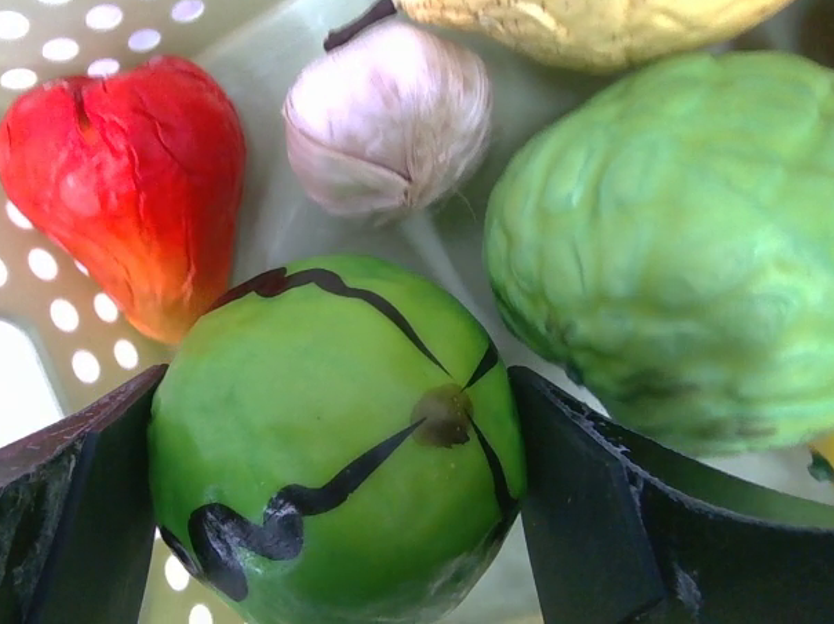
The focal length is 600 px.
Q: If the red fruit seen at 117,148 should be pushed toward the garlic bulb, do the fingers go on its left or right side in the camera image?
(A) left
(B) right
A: A
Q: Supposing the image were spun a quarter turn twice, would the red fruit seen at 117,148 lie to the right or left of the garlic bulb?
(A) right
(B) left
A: A
